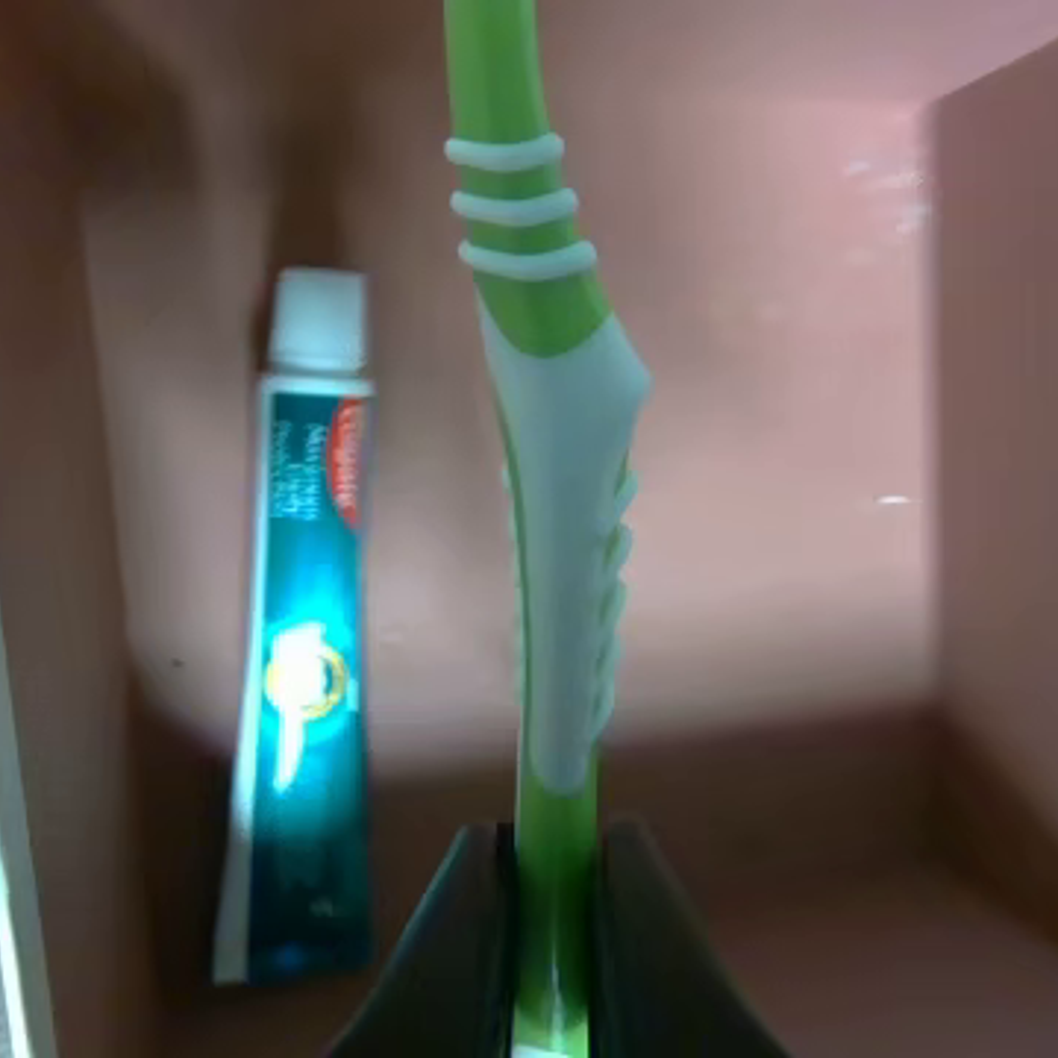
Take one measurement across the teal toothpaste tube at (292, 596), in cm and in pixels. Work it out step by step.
Real size ≈ 14.3 cm
Endpoints: (290, 980), (294, 272)
Size in the image = √((294 − 290)² + (980 − 272)²) = 708 px
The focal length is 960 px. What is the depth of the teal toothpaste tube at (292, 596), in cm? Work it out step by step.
Distance = focal length × real size ÷ size in the image = 960 × 14.3 ÷ 708 = 19.4 cm
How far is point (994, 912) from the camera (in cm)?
21.6
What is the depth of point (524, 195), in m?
0.070
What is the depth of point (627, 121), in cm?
20.5
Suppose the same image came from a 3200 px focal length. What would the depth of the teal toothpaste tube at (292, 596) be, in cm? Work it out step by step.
Distance = focal length × real size ÷ size in the image = 3200 × 14.3 ÷ 708 = 64.6 cm
